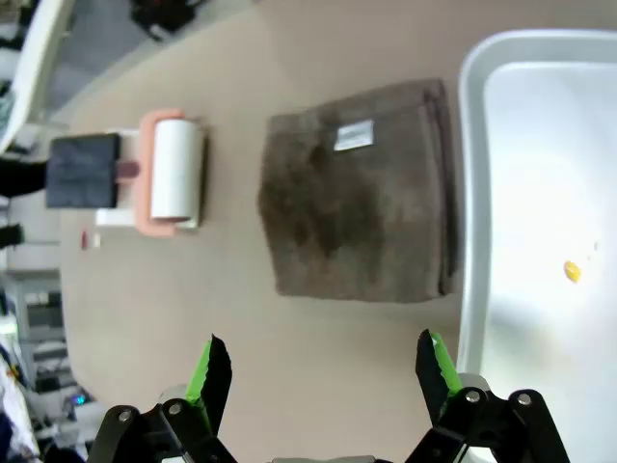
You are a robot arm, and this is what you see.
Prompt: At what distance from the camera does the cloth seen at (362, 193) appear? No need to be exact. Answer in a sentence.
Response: The distance between the camera and the cloth seen at (362, 193) comes out to 27cm.

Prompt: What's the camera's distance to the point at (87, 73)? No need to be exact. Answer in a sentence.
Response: The estimated depth of the point at (87, 73) from the camera is 233cm.

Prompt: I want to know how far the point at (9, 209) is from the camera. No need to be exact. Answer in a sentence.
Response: From where the picture was taken, the point at (9, 209) is about 313cm away.

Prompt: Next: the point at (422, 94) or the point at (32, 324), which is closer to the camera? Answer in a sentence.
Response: Out of the point at (422, 94) and the point at (32, 324), closest to the camera is the point at (422, 94).

